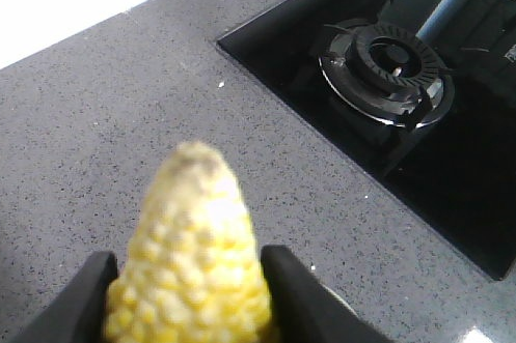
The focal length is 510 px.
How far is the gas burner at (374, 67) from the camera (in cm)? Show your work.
True span ≈ 16.4 cm
Opposite edges: (327, 46), (451, 102)
Apparent span = √((451 - 327)² + (102 - 46)²) = 136 px
Depth = focal length · true span / apparent span = 510 · 16.4 / 136 = 61.5 cm
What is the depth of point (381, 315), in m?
0.466
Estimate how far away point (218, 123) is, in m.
0.556
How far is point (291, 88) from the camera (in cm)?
60.2
